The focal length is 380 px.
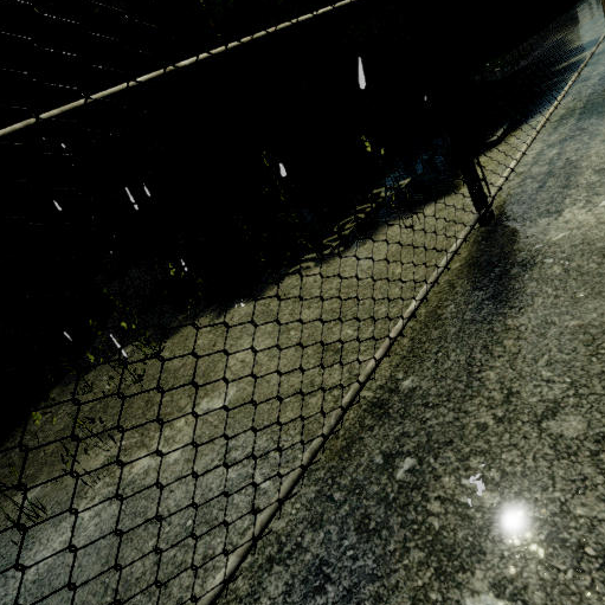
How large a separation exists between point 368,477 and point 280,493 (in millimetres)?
328

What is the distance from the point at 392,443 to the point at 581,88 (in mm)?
4555

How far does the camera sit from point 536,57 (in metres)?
7.00

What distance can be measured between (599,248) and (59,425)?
432 centimetres

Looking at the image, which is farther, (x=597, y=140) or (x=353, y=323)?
(x=597, y=140)

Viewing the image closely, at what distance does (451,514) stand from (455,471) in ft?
0.47

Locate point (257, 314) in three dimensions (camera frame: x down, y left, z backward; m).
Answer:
(0.11, 0.41, -3.34)

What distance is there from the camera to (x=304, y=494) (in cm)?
148

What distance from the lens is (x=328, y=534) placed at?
1295 millimetres

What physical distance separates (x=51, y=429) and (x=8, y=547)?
5.06 ft

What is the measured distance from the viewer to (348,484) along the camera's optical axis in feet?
4.66

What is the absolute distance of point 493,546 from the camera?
107 cm

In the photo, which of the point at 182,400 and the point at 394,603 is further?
the point at 182,400

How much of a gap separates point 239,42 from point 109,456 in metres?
2.55

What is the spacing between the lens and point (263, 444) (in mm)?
1843

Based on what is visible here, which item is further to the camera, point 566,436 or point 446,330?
point 446,330

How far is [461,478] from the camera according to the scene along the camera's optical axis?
4.11 ft

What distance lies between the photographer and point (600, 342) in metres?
1.43

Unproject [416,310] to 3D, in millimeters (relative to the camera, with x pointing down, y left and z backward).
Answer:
(43, -577, -1989)

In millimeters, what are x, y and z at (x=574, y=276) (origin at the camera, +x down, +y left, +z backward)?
(-117, -1216, -1780)

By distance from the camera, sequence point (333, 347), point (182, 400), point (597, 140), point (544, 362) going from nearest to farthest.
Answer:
1. point (544, 362)
2. point (333, 347)
3. point (182, 400)
4. point (597, 140)

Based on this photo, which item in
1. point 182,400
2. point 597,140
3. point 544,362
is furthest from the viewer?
point 597,140

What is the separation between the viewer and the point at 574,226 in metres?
2.10
